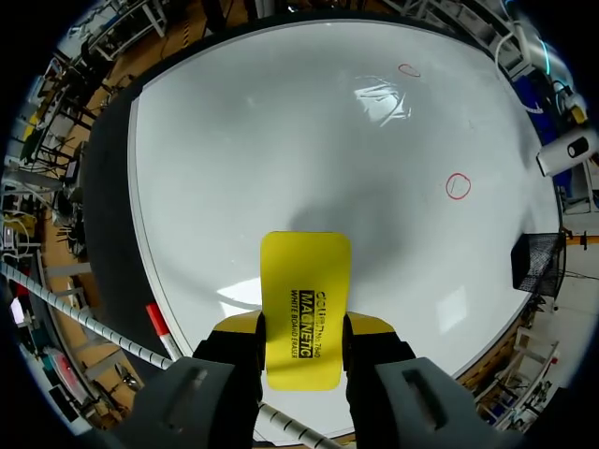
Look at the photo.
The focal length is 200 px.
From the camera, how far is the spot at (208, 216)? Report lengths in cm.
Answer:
~16.4 centimeters
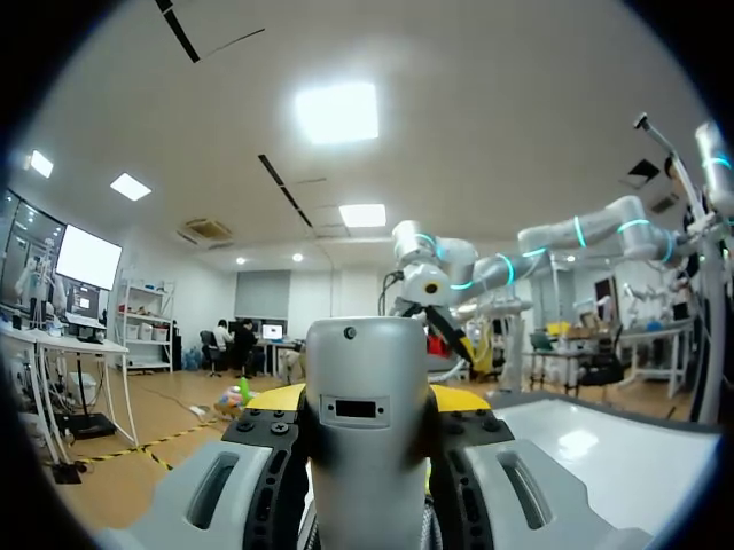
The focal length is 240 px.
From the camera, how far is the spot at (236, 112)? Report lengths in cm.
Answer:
~142.1 centimeters
